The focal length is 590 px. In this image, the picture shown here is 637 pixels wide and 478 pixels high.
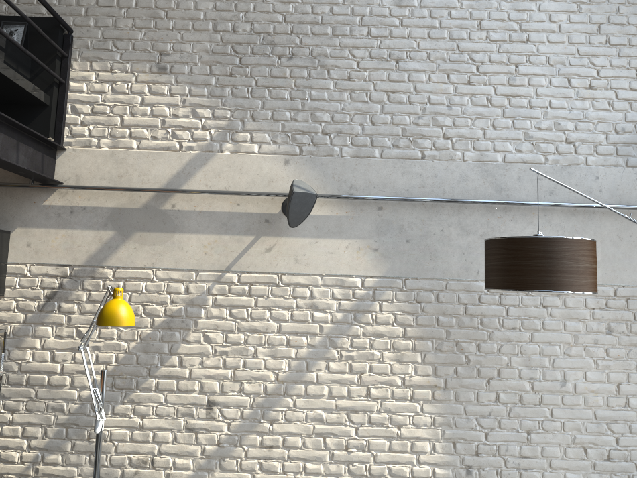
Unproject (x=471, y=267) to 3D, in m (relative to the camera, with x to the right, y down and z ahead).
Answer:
(1.00, 0.18, 3.90)

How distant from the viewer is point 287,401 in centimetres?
382

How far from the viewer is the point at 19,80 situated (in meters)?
3.41

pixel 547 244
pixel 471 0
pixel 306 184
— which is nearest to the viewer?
pixel 547 244

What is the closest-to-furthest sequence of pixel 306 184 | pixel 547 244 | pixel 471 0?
pixel 547 244 < pixel 306 184 < pixel 471 0

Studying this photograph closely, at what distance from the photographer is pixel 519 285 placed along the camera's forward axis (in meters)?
2.97

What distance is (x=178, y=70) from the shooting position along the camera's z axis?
397cm

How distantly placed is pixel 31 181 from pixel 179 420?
1.82 m

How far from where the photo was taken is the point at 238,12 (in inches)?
158

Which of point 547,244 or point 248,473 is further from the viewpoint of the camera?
point 248,473

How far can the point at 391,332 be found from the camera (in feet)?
12.7

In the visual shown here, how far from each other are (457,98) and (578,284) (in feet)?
5.31

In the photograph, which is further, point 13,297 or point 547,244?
point 13,297

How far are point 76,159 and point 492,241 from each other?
8.86 ft

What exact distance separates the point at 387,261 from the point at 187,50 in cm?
197

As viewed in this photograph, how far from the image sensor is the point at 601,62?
4019 mm

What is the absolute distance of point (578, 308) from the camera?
3.89m

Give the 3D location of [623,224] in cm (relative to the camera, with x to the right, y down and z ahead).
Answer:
(200, -9, 394)

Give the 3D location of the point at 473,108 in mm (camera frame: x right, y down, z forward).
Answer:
(1044, -884, 3983)

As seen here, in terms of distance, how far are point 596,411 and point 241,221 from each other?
8.42ft

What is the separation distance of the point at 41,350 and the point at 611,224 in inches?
149

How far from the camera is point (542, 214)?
3.93 m
